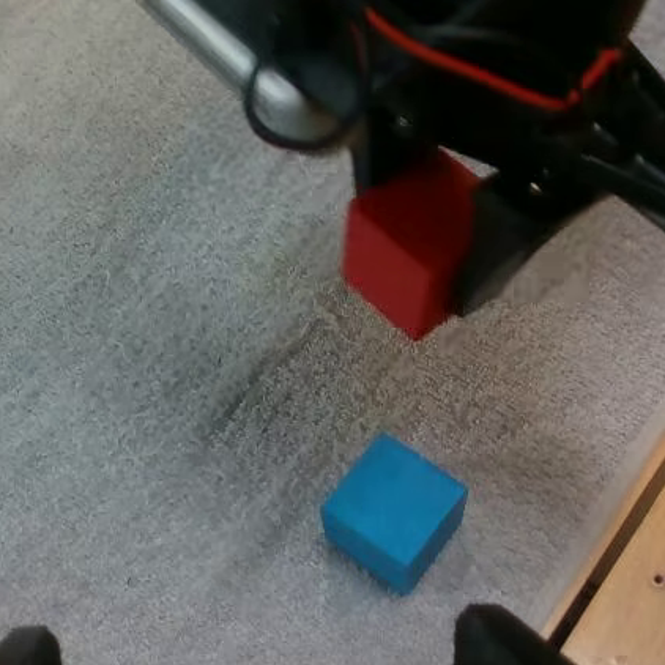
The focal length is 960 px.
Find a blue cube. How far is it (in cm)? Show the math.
Pixel: (394, 511)
Opposite edges: (343, 475), (442, 549)
Size in the image = √((442 - 343)² + (549 - 475)²) = 124 px
Actual size ≈ 4.8 cm
Depth = focal length × actual size / size in the image = 960 × 4.8 / 124 = 37.2 cm
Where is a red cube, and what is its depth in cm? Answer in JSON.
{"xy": [408, 243], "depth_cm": 30.4}
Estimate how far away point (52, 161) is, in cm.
52.5
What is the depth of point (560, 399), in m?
0.41
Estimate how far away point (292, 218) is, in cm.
47.7
